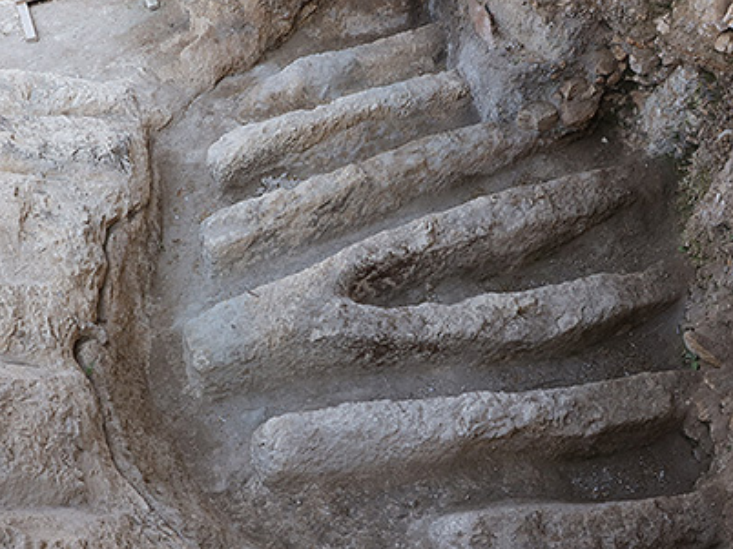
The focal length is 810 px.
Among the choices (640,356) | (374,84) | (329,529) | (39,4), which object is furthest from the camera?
(39,4)

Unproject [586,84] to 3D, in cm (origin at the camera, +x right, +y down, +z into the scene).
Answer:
(96, -83, 375)

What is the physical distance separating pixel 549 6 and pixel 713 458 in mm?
1990

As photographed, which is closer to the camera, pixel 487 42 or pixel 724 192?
pixel 724 192

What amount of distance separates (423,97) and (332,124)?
466 mm

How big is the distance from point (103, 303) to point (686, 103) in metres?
2.54

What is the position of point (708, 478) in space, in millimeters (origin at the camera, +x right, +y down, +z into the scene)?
(1245, 750, 3030)

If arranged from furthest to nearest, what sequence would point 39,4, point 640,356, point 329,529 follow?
point 39,4 > point 640,356 > point 329,529

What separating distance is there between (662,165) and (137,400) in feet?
8.05

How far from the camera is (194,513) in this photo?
9.24 feet

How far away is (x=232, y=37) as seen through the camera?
4.47m

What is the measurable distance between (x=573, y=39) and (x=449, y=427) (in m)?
1.84

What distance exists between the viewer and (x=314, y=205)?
3.60 metres

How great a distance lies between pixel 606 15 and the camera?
359cm

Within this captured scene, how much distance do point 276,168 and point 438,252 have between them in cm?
98

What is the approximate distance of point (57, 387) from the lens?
9.13 ft

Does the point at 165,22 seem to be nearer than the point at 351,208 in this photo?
No

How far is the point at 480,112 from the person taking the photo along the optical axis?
402cm

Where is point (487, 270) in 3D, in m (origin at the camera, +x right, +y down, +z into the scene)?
(0.51, -0.01, 3.54)

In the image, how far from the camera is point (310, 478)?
294 centimetres

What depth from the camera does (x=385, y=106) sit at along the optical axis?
396 centimetres

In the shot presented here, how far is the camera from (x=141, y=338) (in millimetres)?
3406
